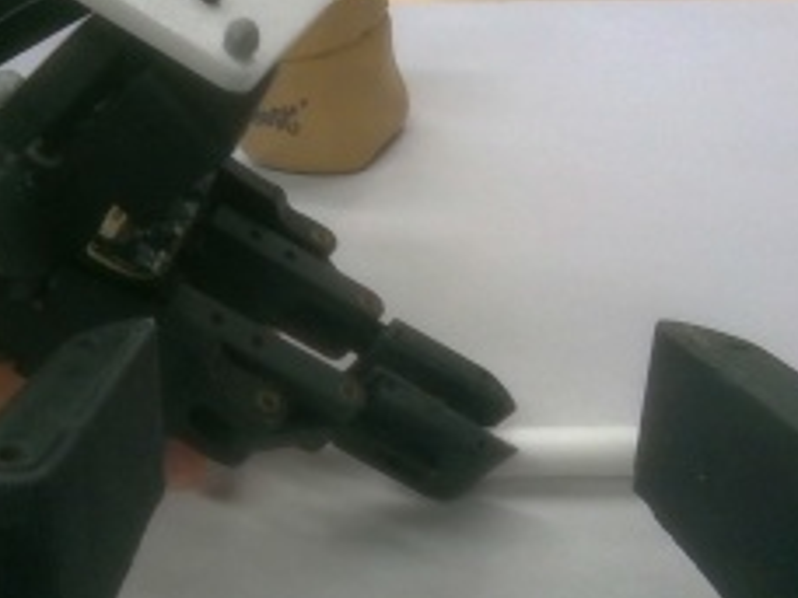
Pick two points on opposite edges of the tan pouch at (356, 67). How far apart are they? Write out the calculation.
Real span ≈ 8.0 cm
Opposite edges: (301, 172), (388, 8)
Span in pixels = √((388 - 301)² + (172 - 8)²) = 186 px
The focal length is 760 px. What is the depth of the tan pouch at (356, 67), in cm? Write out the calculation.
Depth = focal length × real span / span in pixels = 760 × 8.0 / 186 = 32.7 cm
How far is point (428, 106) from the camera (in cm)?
38.9
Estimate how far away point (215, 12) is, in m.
0.13
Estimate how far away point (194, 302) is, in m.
0.16
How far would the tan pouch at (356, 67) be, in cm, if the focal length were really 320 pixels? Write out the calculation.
Depth = focal length × real span / span in pixels = 320 × 8.0 / 186 = 13.8 cm
